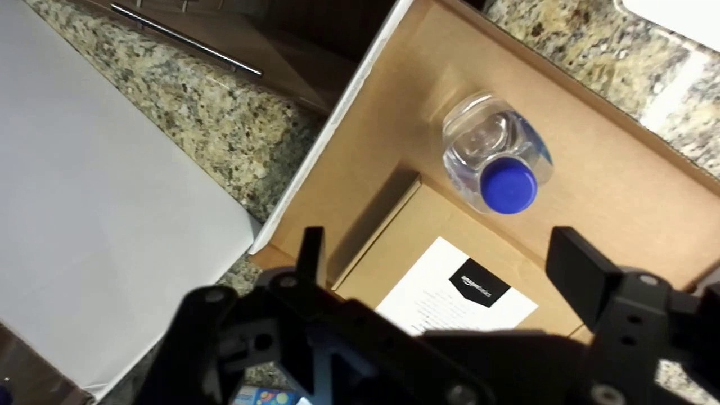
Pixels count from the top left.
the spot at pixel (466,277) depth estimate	17.3 inches
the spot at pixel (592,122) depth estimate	14.9 inches
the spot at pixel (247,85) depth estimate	17.1 inches
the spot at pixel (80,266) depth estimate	11.3 inches
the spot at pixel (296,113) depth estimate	17.0 inches
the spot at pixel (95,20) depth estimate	17.0 inches
